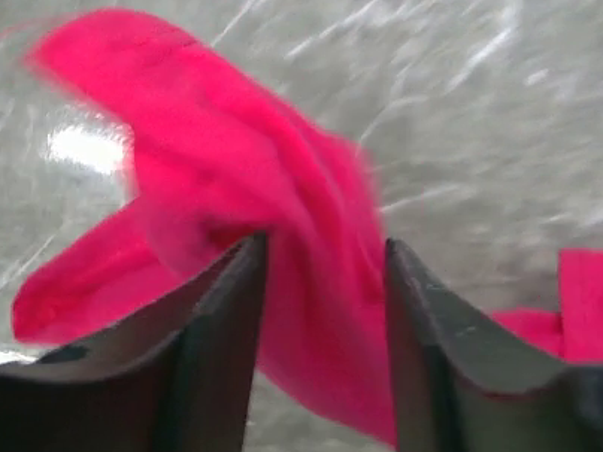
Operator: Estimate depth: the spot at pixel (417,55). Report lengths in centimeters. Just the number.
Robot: 42.6
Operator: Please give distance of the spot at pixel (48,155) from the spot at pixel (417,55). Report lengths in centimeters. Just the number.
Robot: 26.6
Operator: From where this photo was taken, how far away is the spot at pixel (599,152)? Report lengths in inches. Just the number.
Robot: 17.5
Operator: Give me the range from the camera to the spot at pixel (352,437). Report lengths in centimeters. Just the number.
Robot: 40.2
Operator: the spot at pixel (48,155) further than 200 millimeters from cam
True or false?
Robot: True.
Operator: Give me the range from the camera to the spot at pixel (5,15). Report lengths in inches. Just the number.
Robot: 15.2
